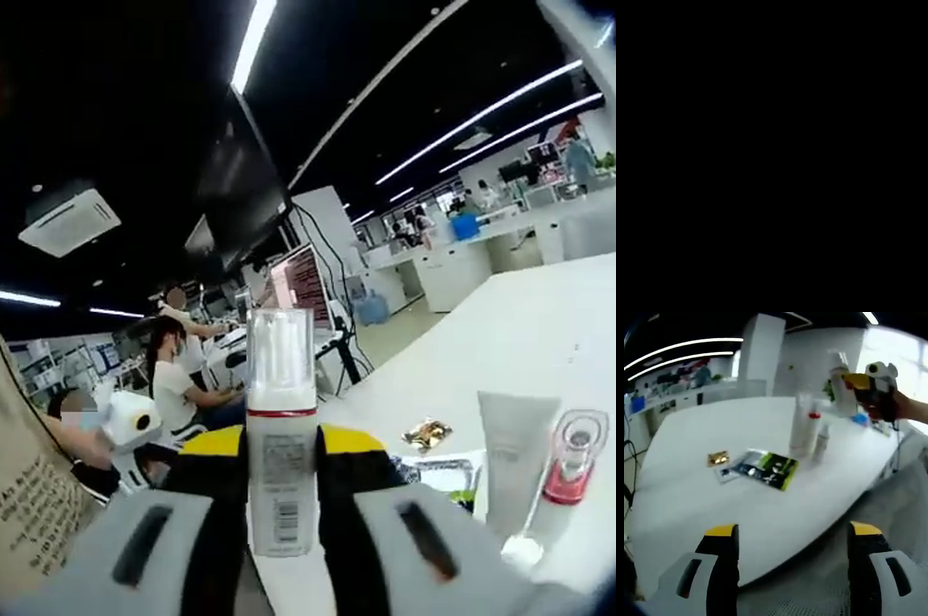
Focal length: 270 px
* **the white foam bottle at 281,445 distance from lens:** 0.1 m
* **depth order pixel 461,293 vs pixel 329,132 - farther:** Pixel 329,132
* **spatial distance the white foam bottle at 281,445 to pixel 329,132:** 3.7 m
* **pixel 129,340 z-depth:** 4.5 m
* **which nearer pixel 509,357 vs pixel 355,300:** Pixel 509,357
